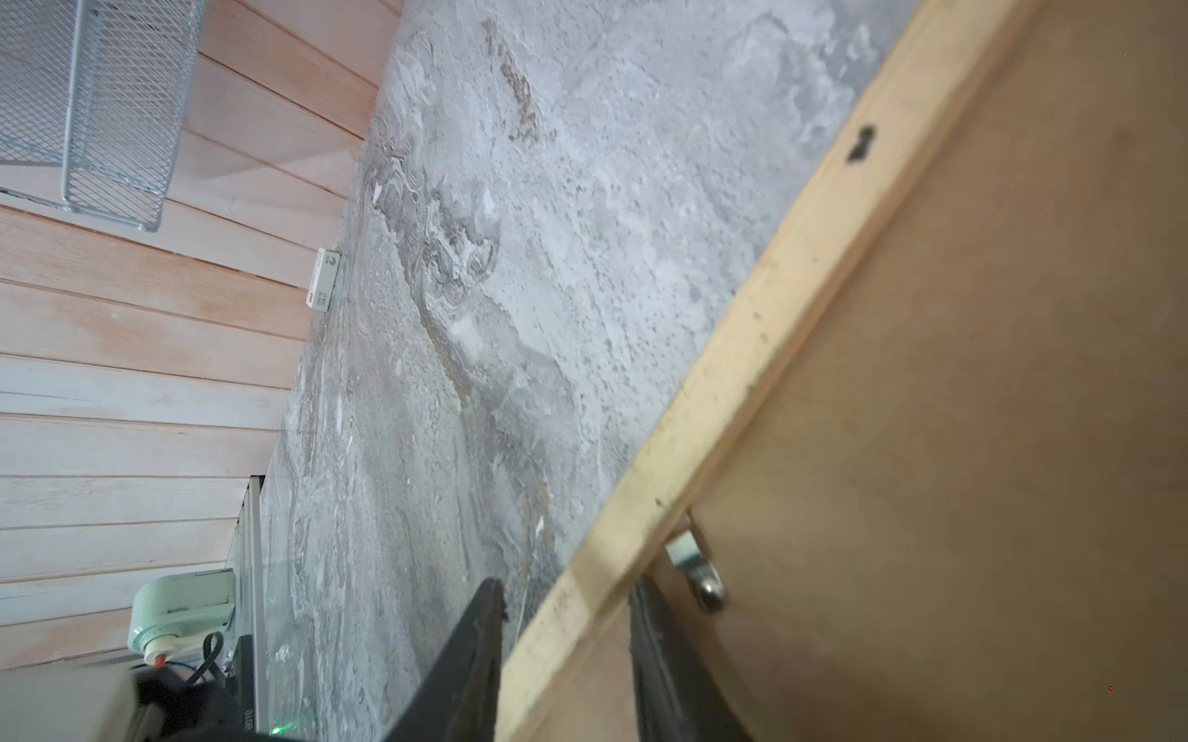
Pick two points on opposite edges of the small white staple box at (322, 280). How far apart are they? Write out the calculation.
Real size ≈ 5.7 cm
Edges: (315, 309), (331, 250)
Apparent size = sqrt((331 - 315)^2 + (309 - 250)^2) = 61 px
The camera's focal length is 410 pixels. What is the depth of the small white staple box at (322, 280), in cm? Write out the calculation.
Depth = focal length * real size / apparent size = 410 * 5.7 / 61 = 38.3 cm
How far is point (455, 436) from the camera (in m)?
0.199
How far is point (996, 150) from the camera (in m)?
0.067
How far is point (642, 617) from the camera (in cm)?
8.0
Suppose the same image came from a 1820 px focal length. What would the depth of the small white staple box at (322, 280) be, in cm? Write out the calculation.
Depth = focal length * real size / apparent size = 1820 * 5.7 / 61 = 170.1 cm
